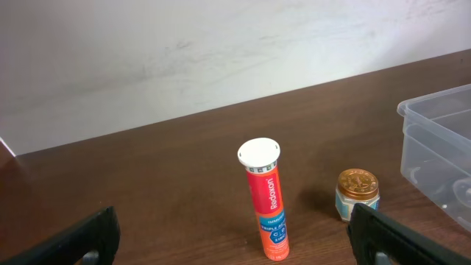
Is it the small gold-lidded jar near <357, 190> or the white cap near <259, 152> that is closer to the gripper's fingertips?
white cap
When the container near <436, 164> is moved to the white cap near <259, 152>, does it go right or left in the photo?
left
